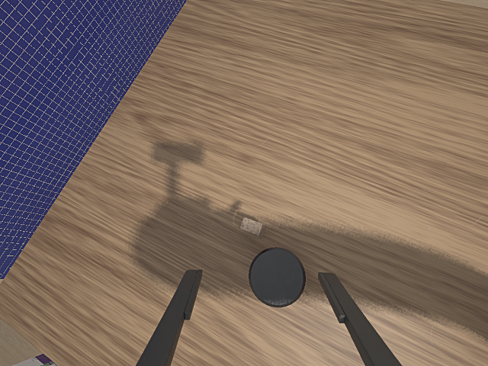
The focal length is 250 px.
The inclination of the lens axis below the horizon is 71°.
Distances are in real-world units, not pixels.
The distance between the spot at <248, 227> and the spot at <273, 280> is 9 centimetres.
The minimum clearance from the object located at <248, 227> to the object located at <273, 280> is 2 centimetres.
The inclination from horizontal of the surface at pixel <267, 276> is 0°.
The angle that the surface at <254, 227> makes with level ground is 0°.
